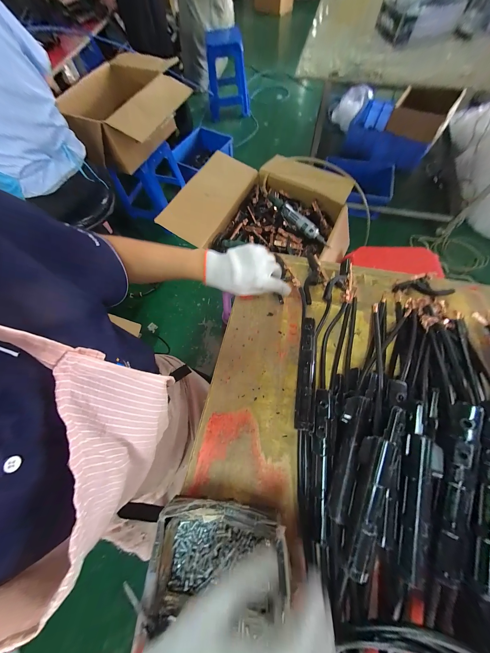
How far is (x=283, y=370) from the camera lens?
399mm

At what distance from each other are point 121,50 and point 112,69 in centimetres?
17.1

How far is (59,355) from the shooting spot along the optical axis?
0.561 feet

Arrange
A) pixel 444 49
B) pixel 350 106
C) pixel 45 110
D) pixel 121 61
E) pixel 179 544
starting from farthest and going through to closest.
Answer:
pixel 350 106 → pixel 121 61 → pixel 444 49 → pixel 45 110 → pixel 179 544

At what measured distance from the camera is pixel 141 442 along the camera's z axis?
241 mm

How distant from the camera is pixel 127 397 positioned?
0.225 meters

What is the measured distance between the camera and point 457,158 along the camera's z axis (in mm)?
1384

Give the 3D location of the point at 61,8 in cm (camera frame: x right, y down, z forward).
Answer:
(-106.5, -184.7, 120.9)

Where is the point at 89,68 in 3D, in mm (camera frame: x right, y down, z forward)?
(-841, -1395, 1124)

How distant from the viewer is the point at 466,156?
1352 millimetres

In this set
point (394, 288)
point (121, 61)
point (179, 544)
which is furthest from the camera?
point (121, 61)

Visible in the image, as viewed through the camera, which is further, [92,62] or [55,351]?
[92,62]

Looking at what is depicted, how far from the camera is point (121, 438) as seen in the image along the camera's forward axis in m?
0.230

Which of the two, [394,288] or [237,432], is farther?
[394,288]

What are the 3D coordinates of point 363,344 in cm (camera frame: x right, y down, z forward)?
(23.3, 3.5, 41.0)

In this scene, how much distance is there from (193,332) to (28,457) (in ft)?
3.568

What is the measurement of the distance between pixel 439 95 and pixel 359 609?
84.69 inches

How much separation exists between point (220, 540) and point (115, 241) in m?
0.496

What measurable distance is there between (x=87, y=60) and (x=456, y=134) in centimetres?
235.9

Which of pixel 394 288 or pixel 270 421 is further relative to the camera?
pixel 394 288

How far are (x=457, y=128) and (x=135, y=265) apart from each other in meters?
2.433

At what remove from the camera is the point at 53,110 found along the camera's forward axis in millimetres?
685

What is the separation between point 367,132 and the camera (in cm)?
164.7
